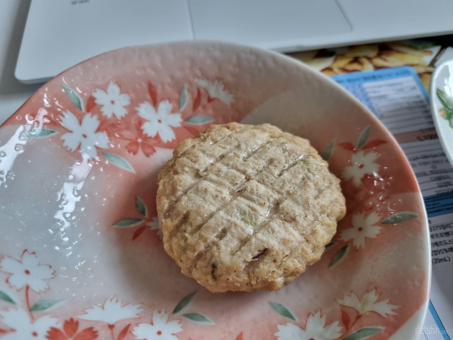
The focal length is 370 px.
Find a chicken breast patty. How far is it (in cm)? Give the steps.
Pixel: (246, 207)
Opposite edges: (158, 211), (344, 201)
Apparent span = √((344 − 158)² + (211 − 201)²) = 186 px
True span ≈ 8.3 cm
Distance = focal length × true span ÷ apparent span = 370 × 8.3 ÷ 186 = 16.5 cm
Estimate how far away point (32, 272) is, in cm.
15.4
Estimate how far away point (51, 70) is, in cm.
22.1
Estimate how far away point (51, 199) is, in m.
0.172
